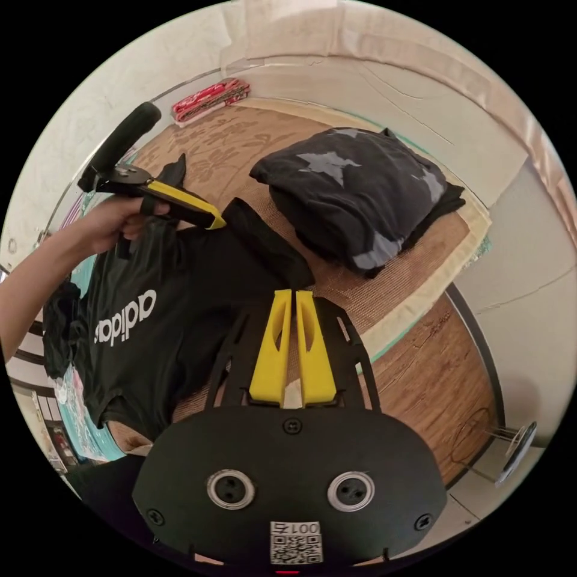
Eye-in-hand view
How far away does the surface at (x=324, y=233) sit from the point where this was shot? approximately 172 mm
is the surface at (x=270, y=179) behind the surface at (x=407, y=205) depth-wise
Return a boolean. true
Which is the more faraway one, the surface at (x=269, y=208) or the surface at (x=276, y=198)? the surface at (x=269, y=208)
Identify whichever of the surface at (x=315, y=359) and the surface at (x=370, y=224) lies farther from the camera. the surface at (x=370, y=224)
Could you tell me how far apart the surface at (x=269, y=208) and the surface at (x=315, y=359) really are? approximately 263 mm
